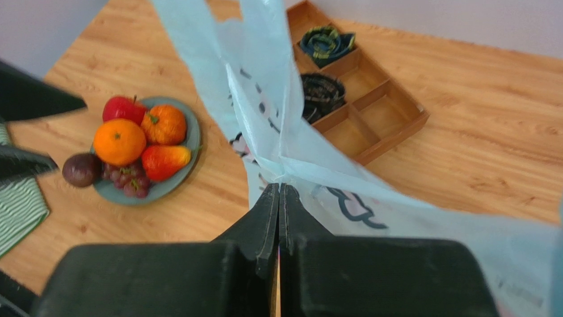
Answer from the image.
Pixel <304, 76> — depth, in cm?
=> 47.8
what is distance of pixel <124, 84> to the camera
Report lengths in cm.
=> 62.8
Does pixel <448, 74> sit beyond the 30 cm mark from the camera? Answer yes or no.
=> Yes.
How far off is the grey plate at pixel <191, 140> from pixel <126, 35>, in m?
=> 0.386
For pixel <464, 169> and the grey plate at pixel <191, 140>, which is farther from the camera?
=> grey plate at pixel <191, 140>
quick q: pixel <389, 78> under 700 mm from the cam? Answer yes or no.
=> Yes.
